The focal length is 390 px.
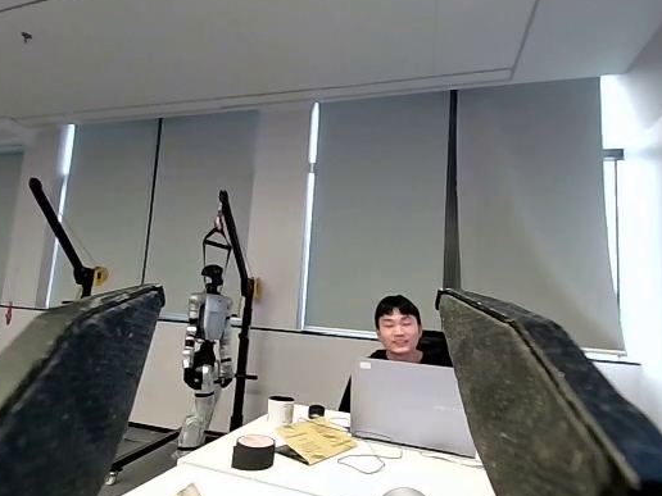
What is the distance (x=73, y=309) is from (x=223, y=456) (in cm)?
94.6

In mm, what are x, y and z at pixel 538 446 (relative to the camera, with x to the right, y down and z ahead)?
(32, 31, 61)

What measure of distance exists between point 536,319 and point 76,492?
84 mm

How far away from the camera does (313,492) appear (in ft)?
2.43

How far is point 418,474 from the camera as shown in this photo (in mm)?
881

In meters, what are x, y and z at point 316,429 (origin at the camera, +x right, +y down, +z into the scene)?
(-0.041, 0.498, 1.042)

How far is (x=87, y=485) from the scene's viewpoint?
6.3cm

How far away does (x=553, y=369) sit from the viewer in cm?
6.1

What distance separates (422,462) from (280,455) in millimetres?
357

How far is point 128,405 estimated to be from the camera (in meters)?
0.08

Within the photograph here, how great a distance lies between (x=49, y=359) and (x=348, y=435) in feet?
3.80

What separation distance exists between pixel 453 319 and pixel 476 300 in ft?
0.04

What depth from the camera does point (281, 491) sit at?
734 millimetres

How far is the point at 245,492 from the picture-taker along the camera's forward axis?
71.9 centimetres

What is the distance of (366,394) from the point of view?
1.09m

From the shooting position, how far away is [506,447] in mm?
70

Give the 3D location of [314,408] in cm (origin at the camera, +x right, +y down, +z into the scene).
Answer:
(-5.4, 53.5, 127.1)
